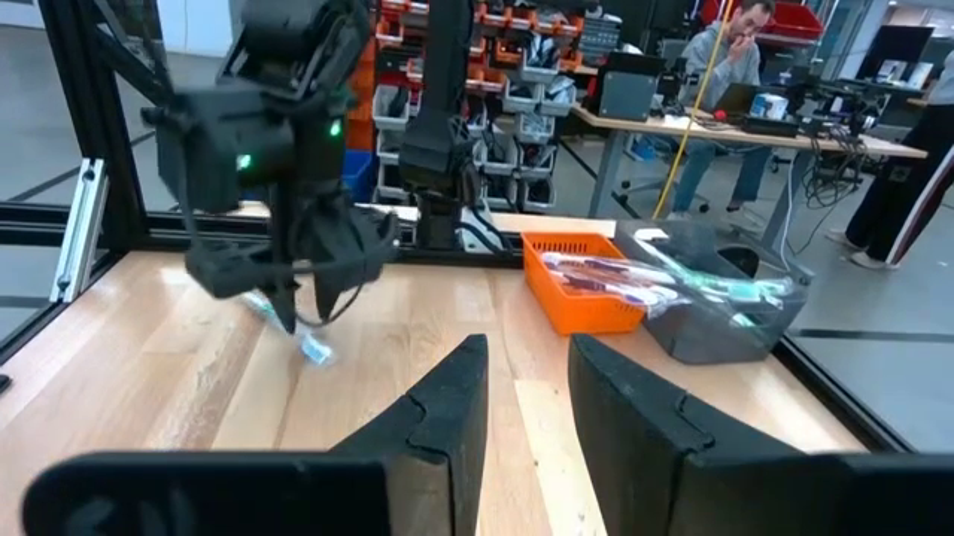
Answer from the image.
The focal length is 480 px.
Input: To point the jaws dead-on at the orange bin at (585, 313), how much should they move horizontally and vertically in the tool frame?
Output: Go 9.7 centimetres to the right and 15.9 centimetres down.
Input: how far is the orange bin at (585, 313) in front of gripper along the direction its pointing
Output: Around 35.0 centimetres to go.
